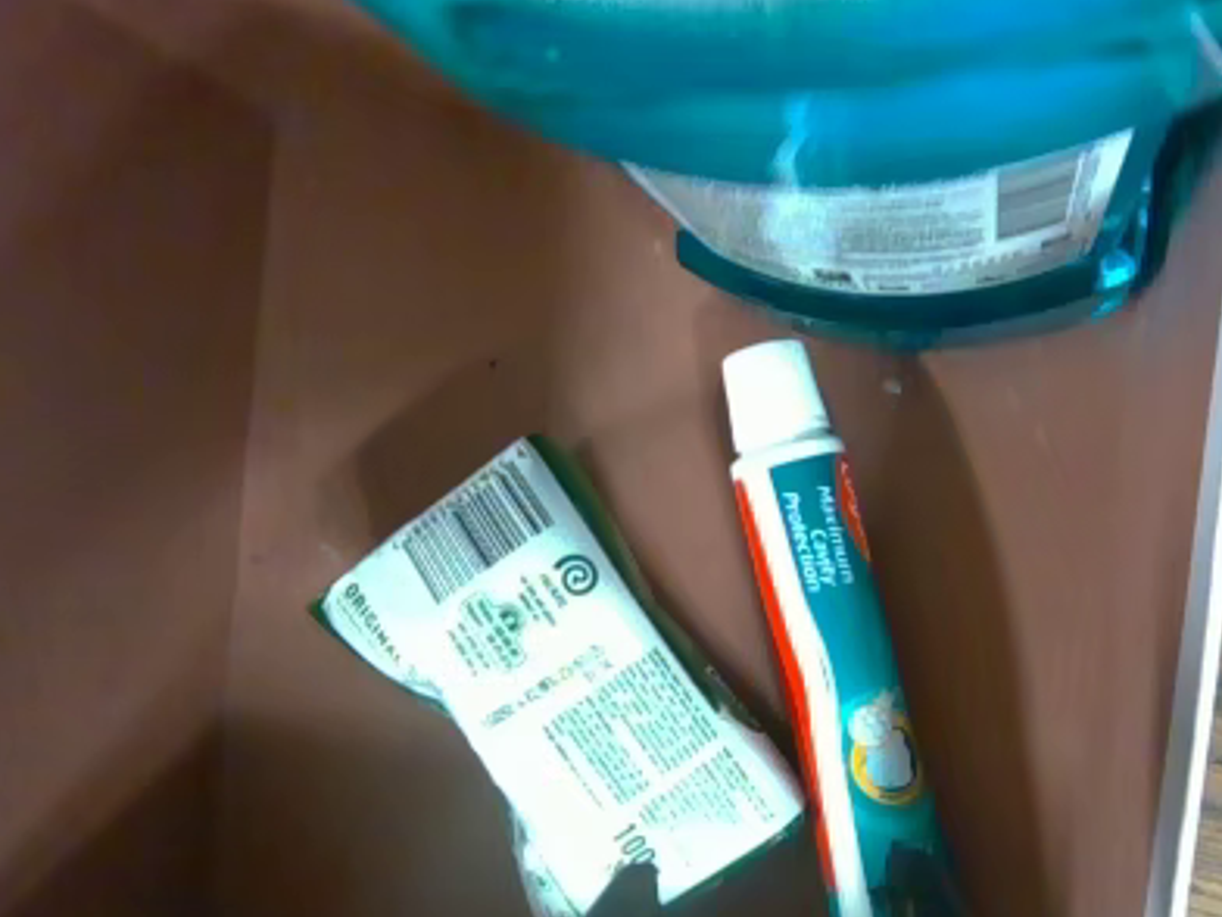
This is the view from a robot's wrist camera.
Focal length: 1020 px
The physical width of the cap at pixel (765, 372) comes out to 0.6 inches.
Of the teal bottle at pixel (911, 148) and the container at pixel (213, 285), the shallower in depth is the teal bottle.
